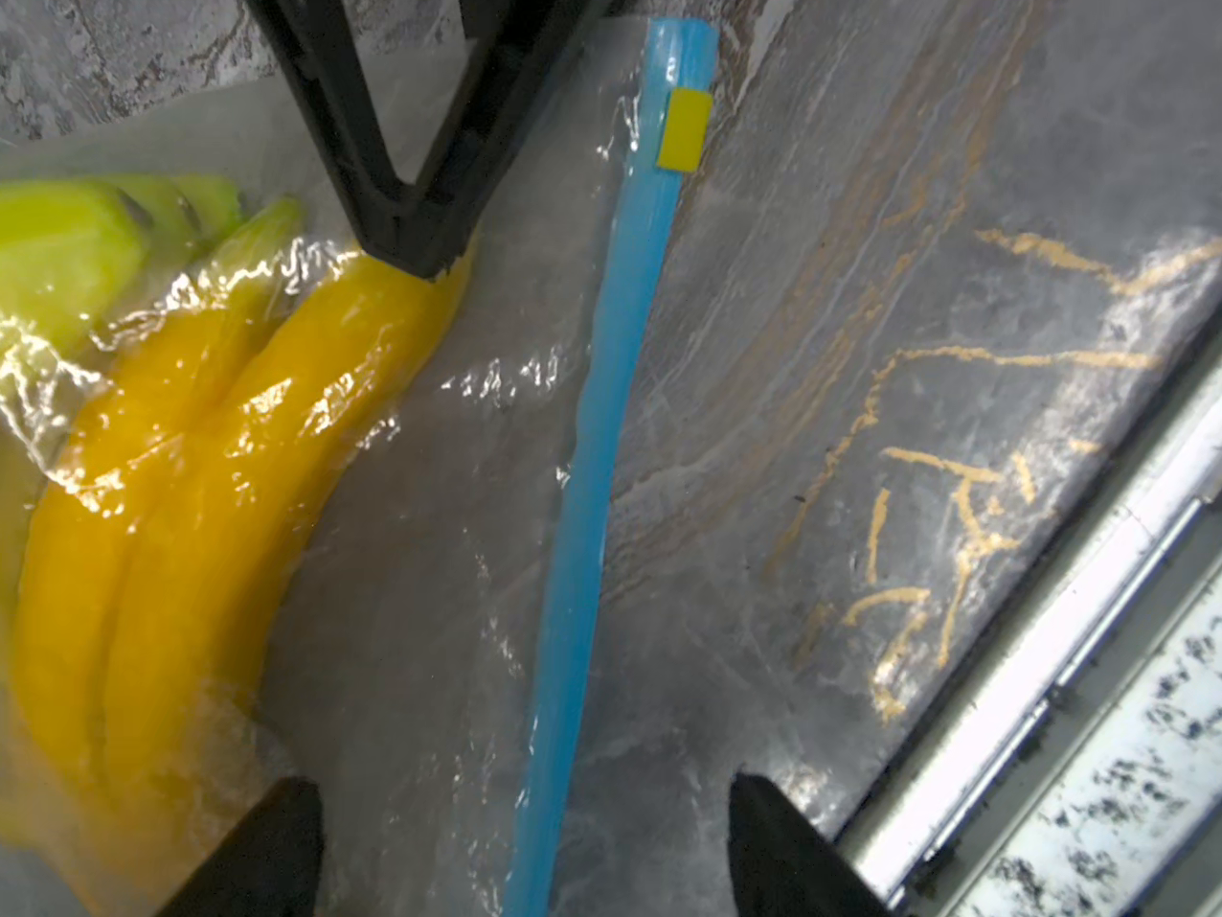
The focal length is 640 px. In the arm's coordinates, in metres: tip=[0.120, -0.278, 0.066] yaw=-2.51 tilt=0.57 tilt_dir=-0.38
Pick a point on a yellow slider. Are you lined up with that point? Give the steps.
Yellow slider: pixel (686, 127)
Spot straight below the gripper: (605, 682)
Error right in the picture: about 0.019 m
Error up in the picture: about 0.117 m
Picture right, in the arm's axes = (cos(yaw), sin(yaw)) = (cos(-2.51), sin(-2.51)) = (-0.807, -0.590)
Picture up, in the arm's axes = (-sin(yaw), cos(yaw)) = (0.590, -0.807)
Move = error right * picture right + error up * picture up = 0.019 * (-0.807, -0.590) + 0.117 * (0.590, -0.807) = (0.054, -0.106) m
Goal = tip + move = (0.120, -0.278) + (0.054, -0.106) = (0.174, -0.384) m
Distance to move = sqrt(0.054^2 + (-0.106)^2) = 0.119 m
Lined up (within 0.02 m)? 0.119 >= 0.02, so no
